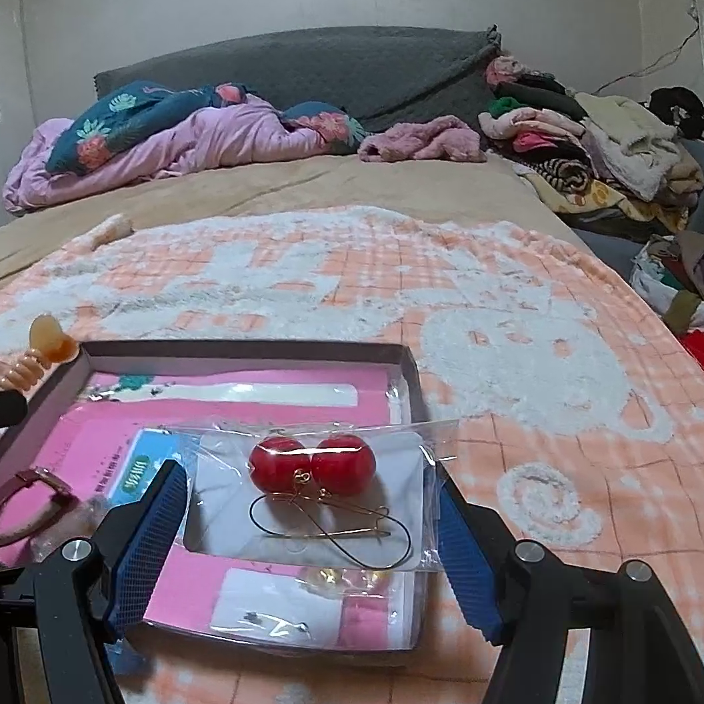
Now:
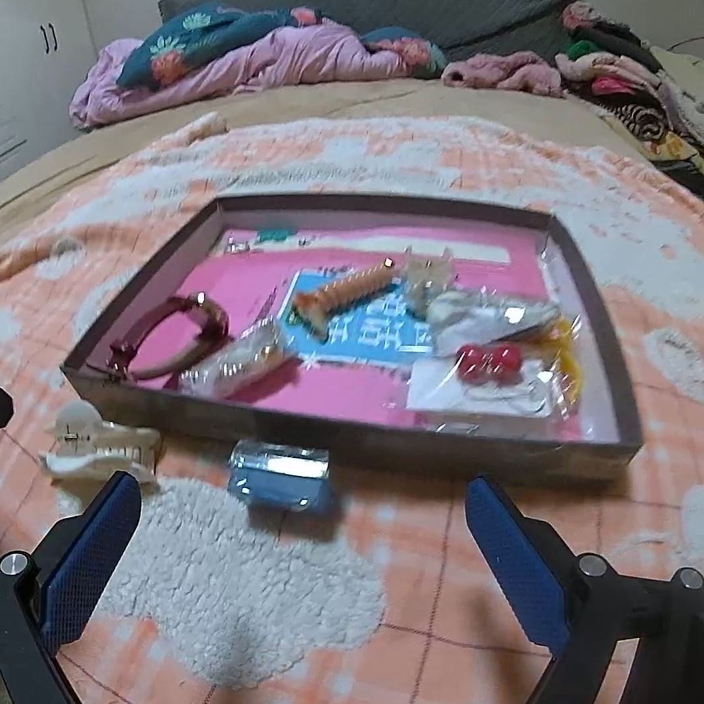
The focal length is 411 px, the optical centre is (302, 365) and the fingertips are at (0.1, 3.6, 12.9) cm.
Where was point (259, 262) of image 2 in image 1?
[113, 414]
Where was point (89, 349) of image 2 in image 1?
out of view
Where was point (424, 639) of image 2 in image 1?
out of view
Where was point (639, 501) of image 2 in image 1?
[443, 678]
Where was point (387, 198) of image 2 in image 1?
[231, 342]
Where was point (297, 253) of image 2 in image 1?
[147, 405]
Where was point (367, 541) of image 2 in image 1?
[168, 697]
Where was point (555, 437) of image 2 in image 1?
[347, 625]
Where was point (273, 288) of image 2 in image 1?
[117, 447]
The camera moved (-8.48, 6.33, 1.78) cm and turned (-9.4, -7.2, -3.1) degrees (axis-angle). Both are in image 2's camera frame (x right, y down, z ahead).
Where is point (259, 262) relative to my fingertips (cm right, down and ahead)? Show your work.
Same point in image 1: (113, 414)
Lens distortion: too large to triangulate
Depth by eye ≈ 32.1 cm
Right of the camera ≈ -3.5 cm
Down from the camera ≈ -8.3 cm
From the fingertips = (right, down, depth) − fingertips = (-3.5, -8.3, 32.1) − (0.1, 3.6, 12.9) = (-3.6, -11.9, 19.2) cm
Between the fingers? no
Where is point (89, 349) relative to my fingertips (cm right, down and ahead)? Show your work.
Same point in image 1: out of view, so can't triangulate
Depth by eye ≈ 22.8 cm
Right of the camera ≈ -13.1 cm
Down from the camera ≈ -1.0 cm
From the fingertips = (right, down, depth) − fingertips = (-13.1, -1.0, 22.8) − (0.1, 3.6, 12.9) = (-13.2, -4.6, 9.9) cm
Between the fingers? no
